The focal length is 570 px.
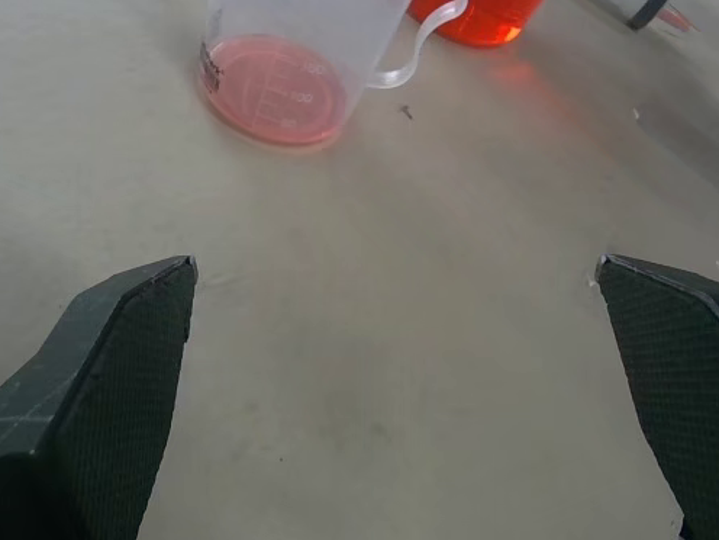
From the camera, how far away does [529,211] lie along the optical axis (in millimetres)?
243

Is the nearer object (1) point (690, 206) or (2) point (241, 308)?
(2) point (241, 308)

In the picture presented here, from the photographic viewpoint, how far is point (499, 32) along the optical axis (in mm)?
296

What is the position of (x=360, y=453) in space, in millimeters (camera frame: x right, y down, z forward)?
(0, 50, 159)

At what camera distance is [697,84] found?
0.377m

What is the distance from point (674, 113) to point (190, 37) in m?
0.286

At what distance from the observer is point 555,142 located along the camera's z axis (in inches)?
10.96

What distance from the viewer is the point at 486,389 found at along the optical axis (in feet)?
0.613

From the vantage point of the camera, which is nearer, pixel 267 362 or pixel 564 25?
pixel 267 362

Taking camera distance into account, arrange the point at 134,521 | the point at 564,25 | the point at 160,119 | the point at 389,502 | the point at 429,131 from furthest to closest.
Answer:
1. the point at 564,25
2. the point at 429,131
3. the point at 160,119
4. the point at 389,502
5. the point at 134,521

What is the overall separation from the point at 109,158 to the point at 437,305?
117 millimetres

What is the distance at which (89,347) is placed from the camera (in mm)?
66

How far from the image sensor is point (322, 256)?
0.619 feet

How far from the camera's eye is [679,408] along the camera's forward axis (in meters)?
0.079

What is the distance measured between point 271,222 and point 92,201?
2.16 inches

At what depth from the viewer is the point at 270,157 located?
0.203 m

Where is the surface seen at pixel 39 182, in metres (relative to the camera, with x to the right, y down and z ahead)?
(-0.092, -0.025, 0.161)

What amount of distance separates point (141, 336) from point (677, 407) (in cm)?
7.3

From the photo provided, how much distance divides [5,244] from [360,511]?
0.117 meters

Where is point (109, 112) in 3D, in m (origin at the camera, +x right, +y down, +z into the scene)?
(-0.082, -0.052, 0.184)

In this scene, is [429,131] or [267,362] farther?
[429,131]

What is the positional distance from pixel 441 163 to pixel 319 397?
0.386 ft

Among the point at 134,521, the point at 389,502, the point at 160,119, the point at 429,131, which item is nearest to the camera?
the point at 134,521
